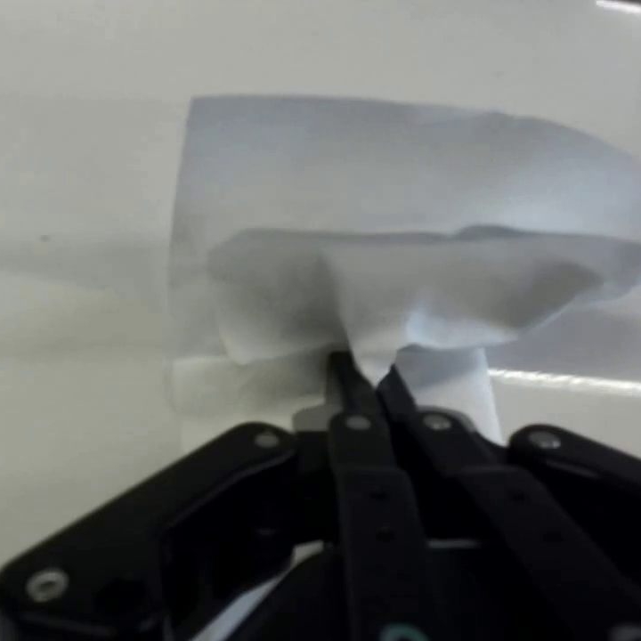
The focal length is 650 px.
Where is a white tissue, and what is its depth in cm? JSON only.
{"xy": [393, 228], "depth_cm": 15.6}
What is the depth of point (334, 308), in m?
0.159
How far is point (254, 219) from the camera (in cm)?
15.7
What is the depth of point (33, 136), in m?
0.158
